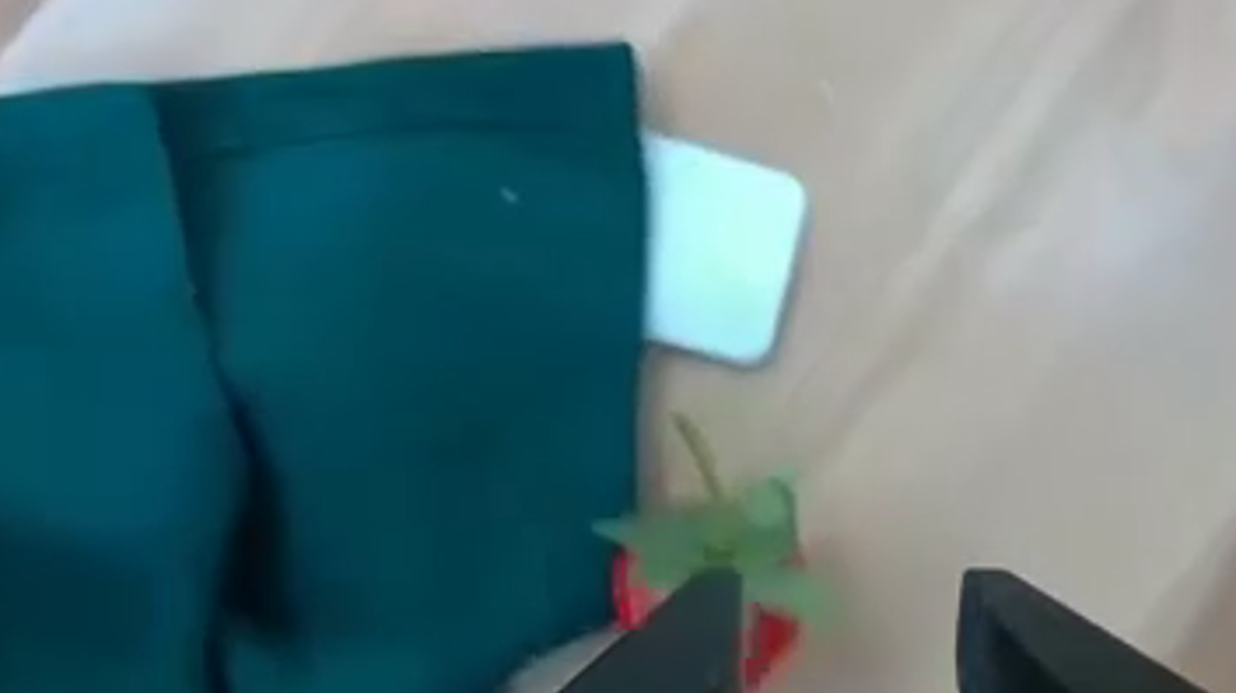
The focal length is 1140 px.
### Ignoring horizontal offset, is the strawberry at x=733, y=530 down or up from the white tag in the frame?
down

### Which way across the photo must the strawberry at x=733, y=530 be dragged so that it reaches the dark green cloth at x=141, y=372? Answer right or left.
left

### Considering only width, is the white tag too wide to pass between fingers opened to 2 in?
nope

